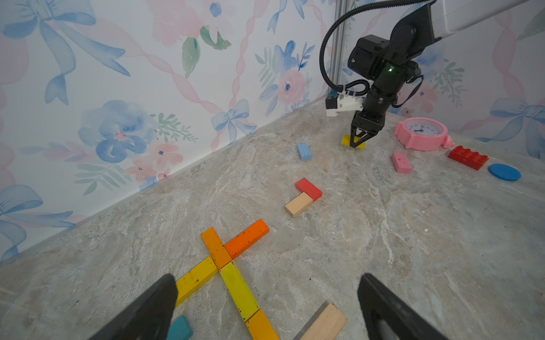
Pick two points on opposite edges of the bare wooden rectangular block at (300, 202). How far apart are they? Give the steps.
True size ≈ 6.1 cm
Edge pixels: (288, 212), (309, 196)
Size in the image = sqrt((309 - 288)^2 + (212 - 196)^2) = 26 px
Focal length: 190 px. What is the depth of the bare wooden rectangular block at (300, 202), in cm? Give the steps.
Distance from the camera = focal length * true size / size in the image = 190 * 6.1 / 26 = 44.6 cm
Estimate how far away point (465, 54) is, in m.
0.511
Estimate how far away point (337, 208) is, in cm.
41.9
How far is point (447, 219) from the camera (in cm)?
37.5
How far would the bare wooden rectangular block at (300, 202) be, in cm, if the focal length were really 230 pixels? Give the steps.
Distance from the camera = focal length * true size / size in the image = 230 * 6.1 / 26 = 54.0 cm
